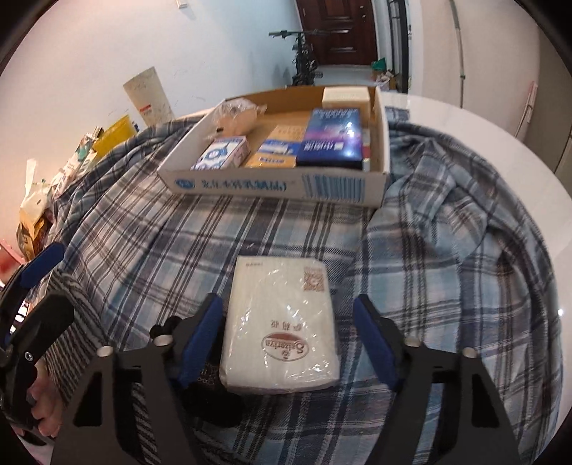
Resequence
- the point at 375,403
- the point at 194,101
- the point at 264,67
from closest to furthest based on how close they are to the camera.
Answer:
the point at 375,403
the point at 194,101
the point at 264,67

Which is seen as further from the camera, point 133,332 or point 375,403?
point 133,332

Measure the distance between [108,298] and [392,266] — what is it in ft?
0.877

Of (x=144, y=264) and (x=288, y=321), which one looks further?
(x=144, y=264)

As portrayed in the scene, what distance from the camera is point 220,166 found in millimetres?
212

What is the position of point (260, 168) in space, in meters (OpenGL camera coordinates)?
(-0.019, 0.056, -0.168)

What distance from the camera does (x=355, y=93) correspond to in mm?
189

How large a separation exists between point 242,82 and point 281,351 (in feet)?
5.901

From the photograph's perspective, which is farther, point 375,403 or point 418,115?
point 418,115

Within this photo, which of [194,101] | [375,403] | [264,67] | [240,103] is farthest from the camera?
[264,67]

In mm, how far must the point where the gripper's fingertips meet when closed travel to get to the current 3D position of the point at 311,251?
47

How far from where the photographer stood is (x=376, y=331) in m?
0.078

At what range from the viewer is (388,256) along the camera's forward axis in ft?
0.447

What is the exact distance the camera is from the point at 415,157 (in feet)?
0.615

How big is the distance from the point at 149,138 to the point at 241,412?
1.402 ft

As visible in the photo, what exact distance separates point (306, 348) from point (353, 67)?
407.1cm

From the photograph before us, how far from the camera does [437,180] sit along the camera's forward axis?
0.483 ft

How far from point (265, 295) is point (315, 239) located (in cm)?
7.3

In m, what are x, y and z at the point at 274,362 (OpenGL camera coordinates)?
(-0.004, -0.053, -0.084)

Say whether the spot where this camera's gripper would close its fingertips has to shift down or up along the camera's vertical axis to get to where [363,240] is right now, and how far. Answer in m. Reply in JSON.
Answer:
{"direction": "up", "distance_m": 0.035}

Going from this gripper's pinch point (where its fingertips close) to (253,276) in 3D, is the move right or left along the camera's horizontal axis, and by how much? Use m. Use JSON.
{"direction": "left", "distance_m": 0.018}

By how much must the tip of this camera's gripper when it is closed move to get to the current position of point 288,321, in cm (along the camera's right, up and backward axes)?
(0.1, -0.3, 2.9)

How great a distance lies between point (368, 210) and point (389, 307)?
8.2 centimetres

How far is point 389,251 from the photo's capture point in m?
0.137

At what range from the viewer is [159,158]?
308 mm

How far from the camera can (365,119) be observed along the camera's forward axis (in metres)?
0.194

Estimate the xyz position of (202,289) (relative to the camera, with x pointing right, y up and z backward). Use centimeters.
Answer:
(-6.6, -4.1, -16.4)
